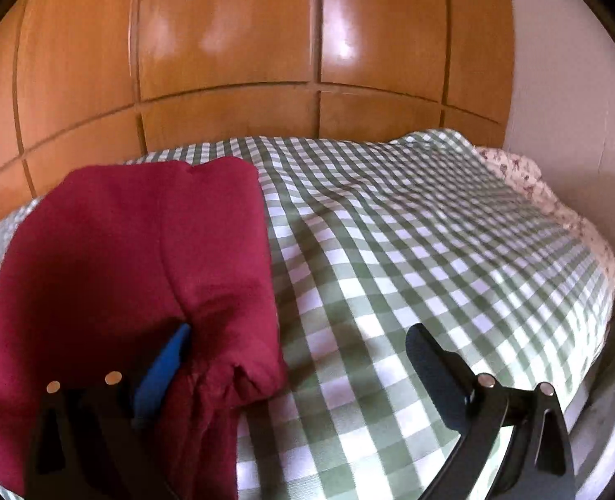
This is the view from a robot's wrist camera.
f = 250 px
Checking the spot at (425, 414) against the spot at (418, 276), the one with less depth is the spot at (425, 414).
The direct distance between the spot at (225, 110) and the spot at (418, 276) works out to 48.8 cm.
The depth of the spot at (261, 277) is 13.5 cm.
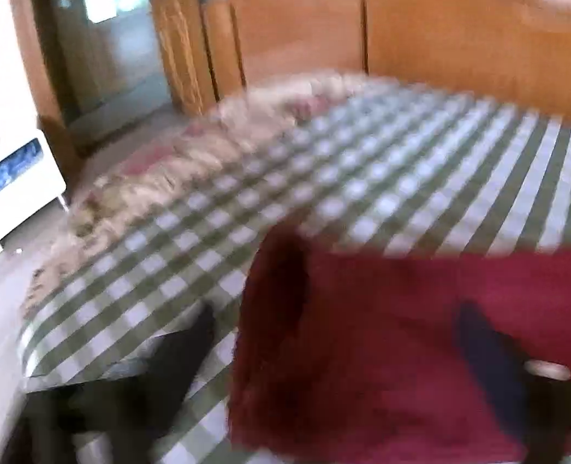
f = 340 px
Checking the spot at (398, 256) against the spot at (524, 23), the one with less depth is the spot at (398, 256).
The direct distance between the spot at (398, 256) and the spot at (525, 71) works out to 35.2 cm.
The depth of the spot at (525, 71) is 31.6 cm.
